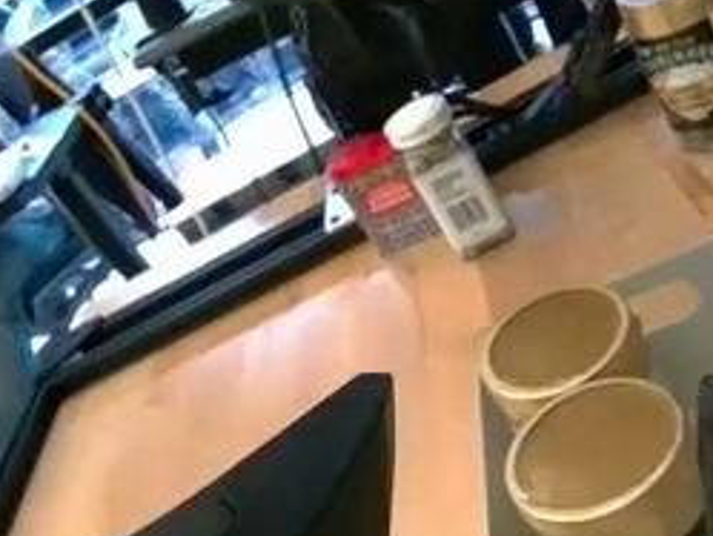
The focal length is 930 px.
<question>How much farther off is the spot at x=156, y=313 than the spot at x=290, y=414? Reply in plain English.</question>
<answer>21.7 cm more distance.</answer>
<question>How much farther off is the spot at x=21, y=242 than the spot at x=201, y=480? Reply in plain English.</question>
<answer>194.3 cm more distance.</answer>
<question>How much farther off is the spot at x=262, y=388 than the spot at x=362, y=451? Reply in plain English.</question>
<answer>56.0 cm more distance.</answer>
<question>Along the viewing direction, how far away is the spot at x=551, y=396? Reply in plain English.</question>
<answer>The spot at x=551, y=396 sits about 30.7 cm away.</answer>
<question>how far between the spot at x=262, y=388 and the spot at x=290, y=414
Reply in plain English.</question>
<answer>About 5.2 cm apart.</answer>
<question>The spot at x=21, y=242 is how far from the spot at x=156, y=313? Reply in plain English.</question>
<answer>Roughly 186.7 cm.</answer>
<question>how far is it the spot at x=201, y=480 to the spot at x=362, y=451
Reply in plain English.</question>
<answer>Around 53.1 cm, point to point.</answer>
